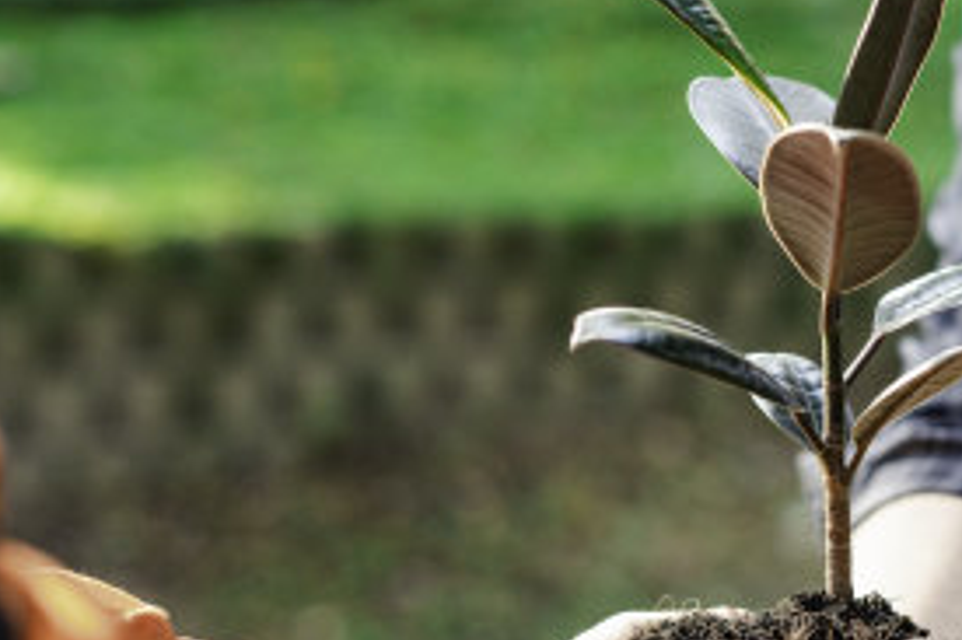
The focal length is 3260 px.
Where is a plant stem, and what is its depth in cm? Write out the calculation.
Position in the image: (834, 459)
Edges: (830, 292), (837, 596)
Size in the image = sqrt((837 - 830)**2 + (596 - 292)**2) = 304 px
Physical size ~ 10.2 cm
Depth = focal length * physical size / size in the image = 3260 * 10.2 / 304 = 109.4 cm
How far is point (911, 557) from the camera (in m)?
1.210
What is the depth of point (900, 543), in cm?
122.2
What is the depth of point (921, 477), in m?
1.254
